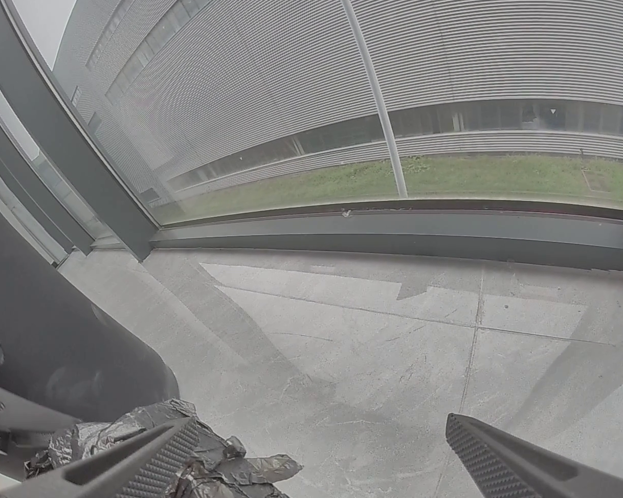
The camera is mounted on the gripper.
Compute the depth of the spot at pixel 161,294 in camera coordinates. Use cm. The depth is 72.7 cm.
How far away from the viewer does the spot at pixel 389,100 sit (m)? Its depth is about 0.385 m.
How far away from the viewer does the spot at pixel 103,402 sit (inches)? Looks like 10.2 in.
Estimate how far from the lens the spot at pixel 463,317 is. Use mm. 324 mm from the camera.
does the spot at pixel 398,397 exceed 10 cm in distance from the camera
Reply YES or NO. YES
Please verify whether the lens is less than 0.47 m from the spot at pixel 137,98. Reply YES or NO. NO
